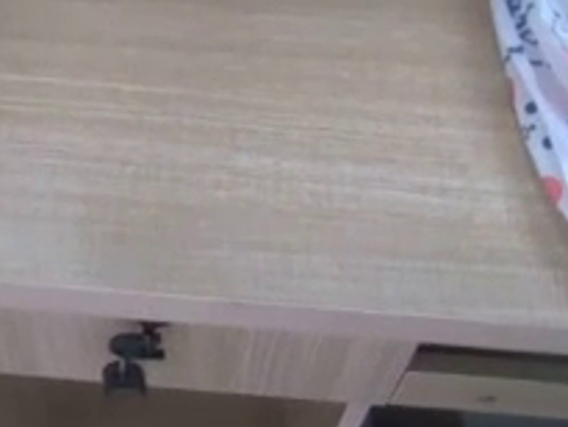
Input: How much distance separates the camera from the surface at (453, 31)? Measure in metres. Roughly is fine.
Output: 0.55 m
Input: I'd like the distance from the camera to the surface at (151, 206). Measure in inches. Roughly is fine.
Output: 18 in
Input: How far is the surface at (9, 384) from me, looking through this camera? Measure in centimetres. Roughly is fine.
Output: 73 cm
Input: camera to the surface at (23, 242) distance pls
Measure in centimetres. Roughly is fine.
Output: 43 cm
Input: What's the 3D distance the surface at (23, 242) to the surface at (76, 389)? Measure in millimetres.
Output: 595 mm
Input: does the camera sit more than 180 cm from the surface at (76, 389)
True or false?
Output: false
